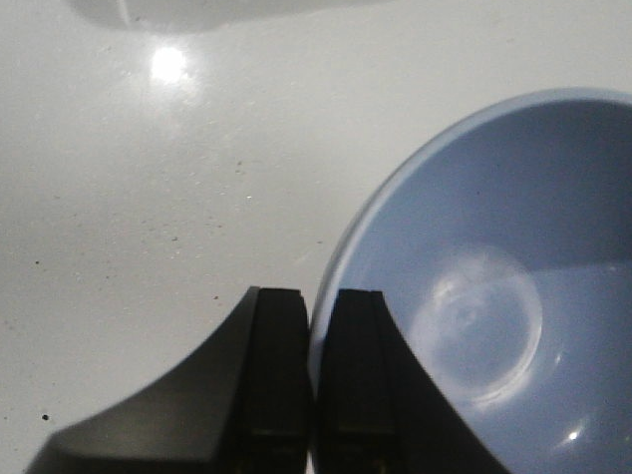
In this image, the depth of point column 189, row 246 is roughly 12 inches.
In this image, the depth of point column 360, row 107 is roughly 12 inches.
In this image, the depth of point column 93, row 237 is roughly 11 inches.
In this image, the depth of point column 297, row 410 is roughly 3 inches.
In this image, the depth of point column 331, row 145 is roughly 12 inches.
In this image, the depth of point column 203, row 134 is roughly 12 inches.
